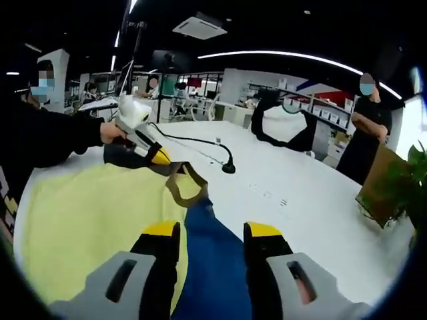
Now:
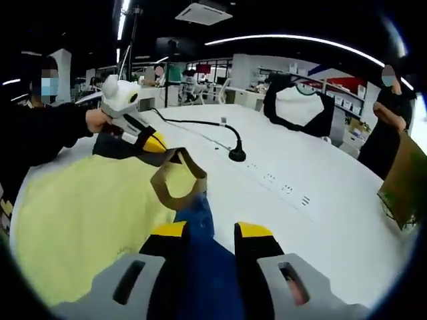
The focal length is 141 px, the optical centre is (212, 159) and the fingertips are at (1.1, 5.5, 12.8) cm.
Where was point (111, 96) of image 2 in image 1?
[127, 114]
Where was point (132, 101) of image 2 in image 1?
[144, 120]
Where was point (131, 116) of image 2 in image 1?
[141, 132]
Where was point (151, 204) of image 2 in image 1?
[163, 207]
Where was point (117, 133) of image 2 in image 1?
[129, 146]
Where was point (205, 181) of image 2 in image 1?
[207, 187]
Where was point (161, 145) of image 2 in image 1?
[166, 158]
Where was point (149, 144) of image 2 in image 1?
[156, 157]
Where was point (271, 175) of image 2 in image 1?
[255, 184]
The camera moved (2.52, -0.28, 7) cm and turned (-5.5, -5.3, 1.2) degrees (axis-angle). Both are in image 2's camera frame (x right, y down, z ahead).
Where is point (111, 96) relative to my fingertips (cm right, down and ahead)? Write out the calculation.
In image 1: (127, 114)
Lens distortion: too large to triangulate
Depth by eye ≈ 19.1 cm
Right of the camera ≈ -18.4 cm
Down from the camera ≈ -11.6 cm
Offset = (right, down, depth) − fingertips = (-18.4, -11.6, 19.1) − (1.1, 5.5, 12.8) = (-19.5, -17.1, 6.3) cm
Between the fingers? no
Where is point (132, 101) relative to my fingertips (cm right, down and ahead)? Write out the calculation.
In image 1: (144, 120)
Lens distortion: too large to triangulate
Depth by eye ≈ 23.4 cm
Right of the camera ≈ -16.1 cm
Down from the camera ≈ -11.6 cm
Offset = (right, down, depth) − fingertips = (-16.1, -11.6, 23.4) − (1.1, 5.5, 12.8) = (-17.2, -17.1, 10.6) cm
Between the fingers? no
